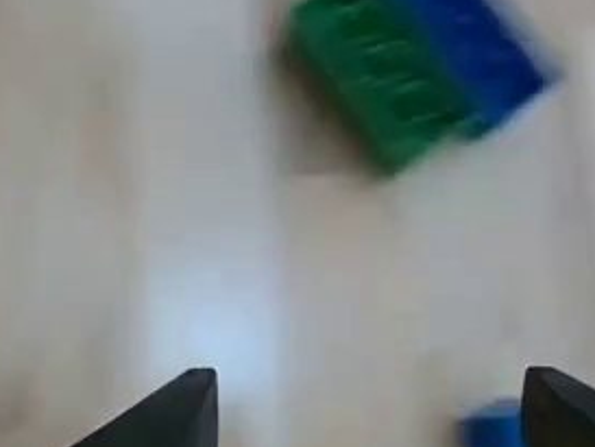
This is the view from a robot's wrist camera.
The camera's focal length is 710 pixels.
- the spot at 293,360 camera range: 22.0 cm.
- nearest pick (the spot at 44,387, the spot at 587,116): The spot at 44,387.
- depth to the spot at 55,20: 22.4 cm.
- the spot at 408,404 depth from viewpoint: 22.8 cm.
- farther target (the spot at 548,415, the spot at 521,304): The spot at 521,304.
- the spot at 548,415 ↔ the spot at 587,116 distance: 21.2 cm.
